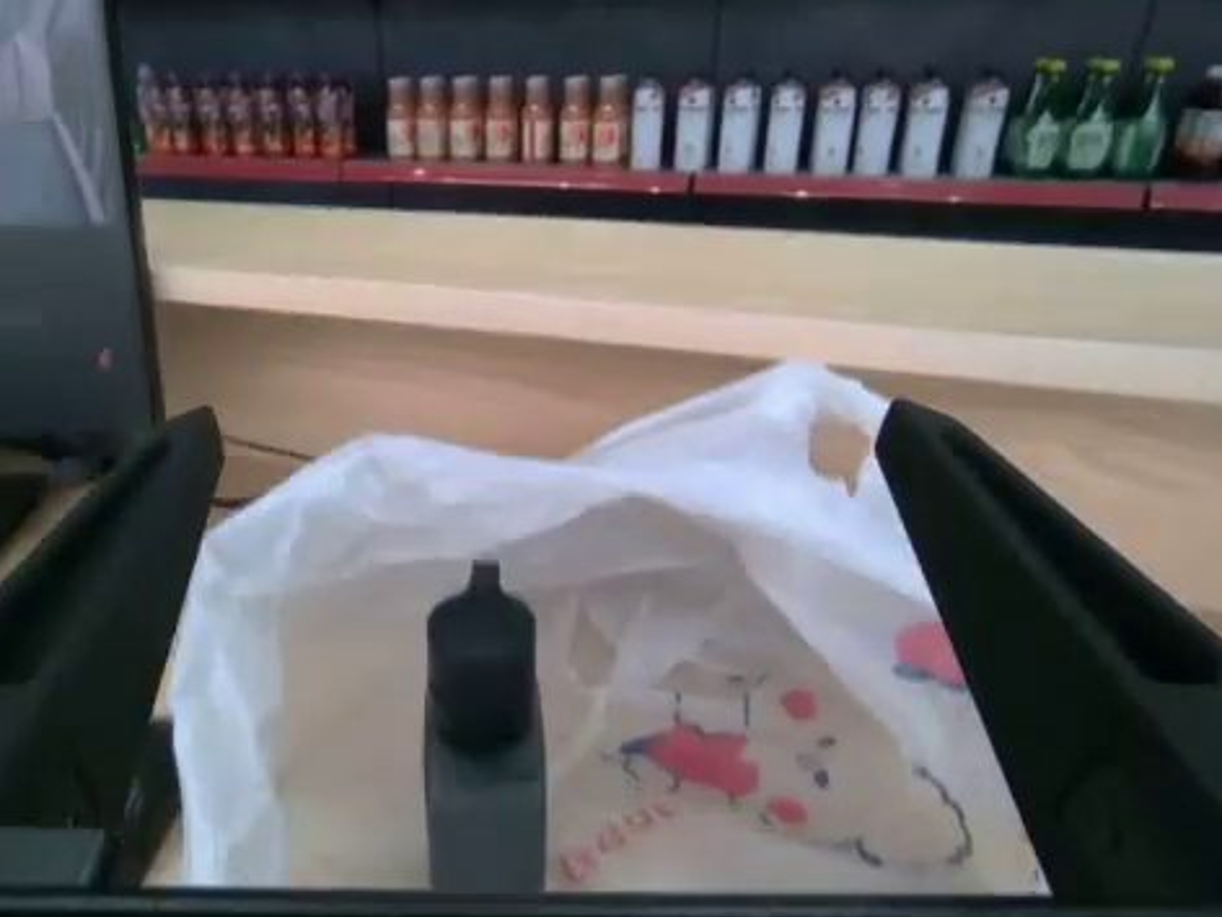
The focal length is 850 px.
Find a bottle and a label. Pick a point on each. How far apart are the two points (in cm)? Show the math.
Bottle: at (788, 99), depth ≈ 149.9 cm
Label: at (834, 120), depth ≈ 150.0 cm
Difference in the image plane ≈ 9.1 cm
Depth difference = 150.0 − 149.9 = 0.1 cm
Total distance = √(difference in the image plane² + depth difference²) = √(9.1² + 0.1²) = 9.1 cm
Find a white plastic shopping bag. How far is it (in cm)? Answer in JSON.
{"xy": [775, 765], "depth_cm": 36.1}
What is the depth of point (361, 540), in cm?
31.8
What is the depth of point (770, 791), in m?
0.35
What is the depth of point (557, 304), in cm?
36.2
